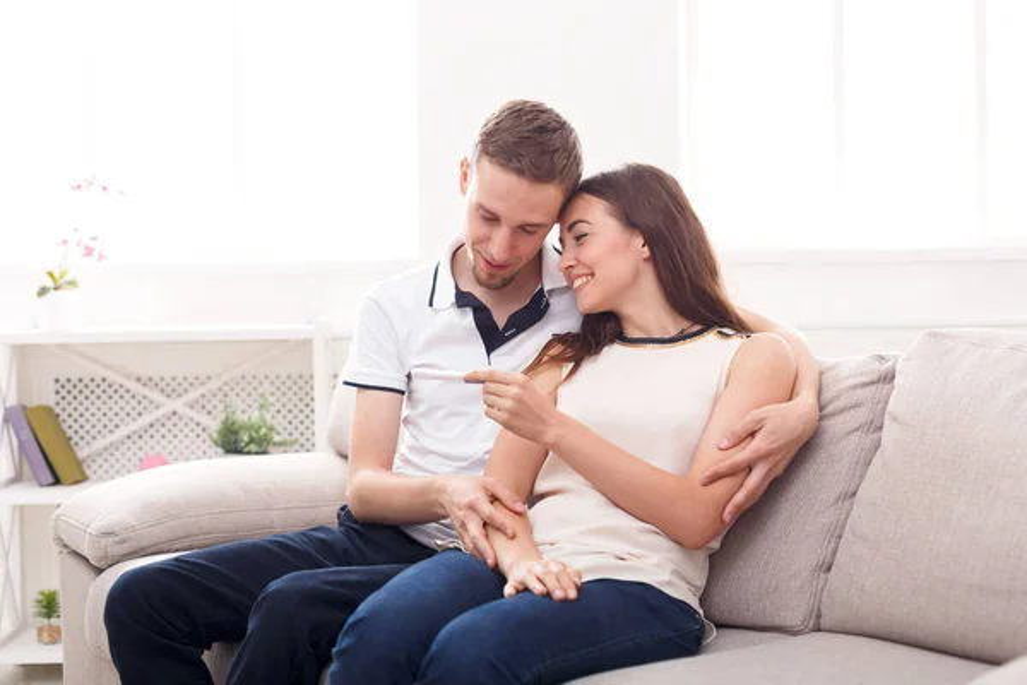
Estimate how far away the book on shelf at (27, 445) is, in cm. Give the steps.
Opposite edges: (10, 405), (46, 486)
Actual span ≈ 23.6 cm
Span in the image = sqrt((46 - 10)^2 + (486 - 405)^2) = 89 px
Focal length ≈ 1260 px
Distance from the camera = focal length * actual span / span in the image = 1260 * 23.6 / 89 = 334.1 cm
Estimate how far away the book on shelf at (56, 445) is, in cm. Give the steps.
Opposite edges: (36, 405), (76, 483)
Actual span ≈ 23.8 cm
Span in the image = sqrt((76 - 36)^2 + (483 - 405)^2) = 88 px
Distance from the camera = focal length * actual span / span in the image = 1260 * 23.8 / 88 = 340.8 cm
